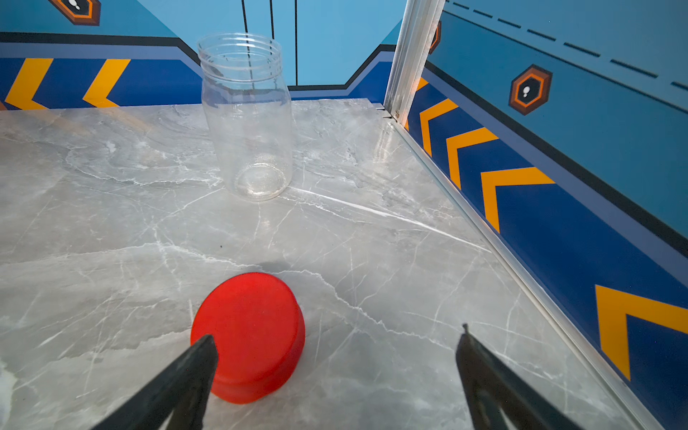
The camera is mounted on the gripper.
### How much left-right adjustment before the fingers are lined up with the jar in centimeters?
I'd say 7.2 centimeters left.

### how far do the fingers have to go forward to get to the jar
Use centimeters.
About 14.2 centimeters, forward only.

### In the picture from the camera on the wrist, what's the up/down difference between the jar and the gripper's direction line in centimeters?
7.5 centimeters up relative to the gripper axis.

